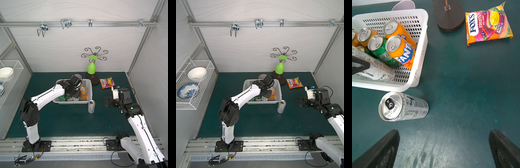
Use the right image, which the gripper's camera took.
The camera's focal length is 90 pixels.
The basket at (398, 12), left or right of the fingertips, and how much?
Answer:
Roughly 16cm left.
The basket at (398, 12) - up or down from the tool axis in the wrist image?
Answer:
Up.
How far to go forward till I'm level with the basket at (398, 12)?
Answer:
Close to 35cm.
